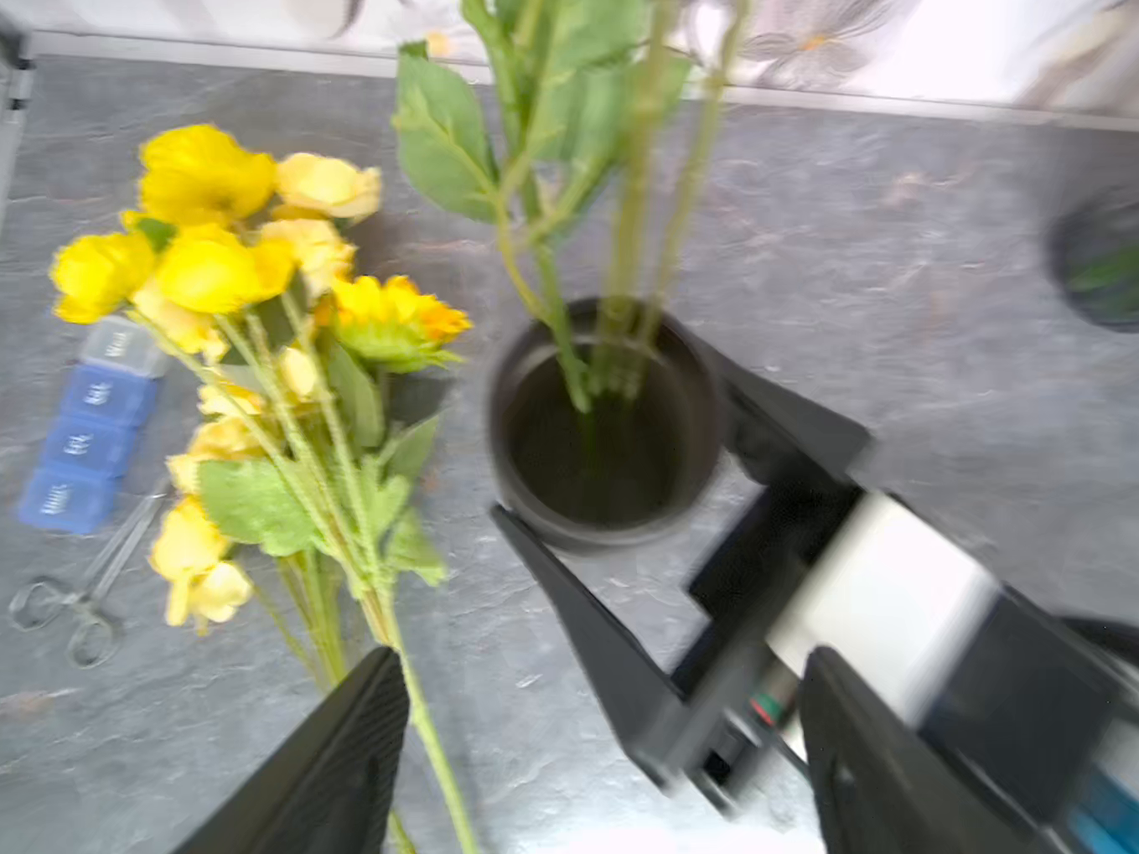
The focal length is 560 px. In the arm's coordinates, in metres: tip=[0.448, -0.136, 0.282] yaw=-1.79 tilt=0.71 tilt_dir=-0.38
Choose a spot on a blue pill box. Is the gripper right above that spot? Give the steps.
Blue pill box: at (105, 395)
Spot straight below the gripper: (565, 608)
Offset right in the image ~ -0.255 m
Offset up in the image ~ 0.085 m
Image right, in the arm's axes = (cos(yaw), sin(yaw)) = (cos(-1.79), sin(-1.79)) = (-0.217, -0.976)
Image up, in the arm's axes = (-sin(yaw), cos(yaw)) = (0.976, -0.217)
Move = offset right * image right + offset up * image up = -0.255 * (-0.217, -0.976) + 0.085 * (0.976, -0.217) = (0.138, 0.230) m
Target = tip + move = (0.448, -0.136) + (0.138, 0.230) = (0.586, 0.094) m
Distance to move = sqrt(0.138**2 + 0.230**2) = 0.268 m
Lined up (within 0.02 m)? 0.268 >= 0.02, so no
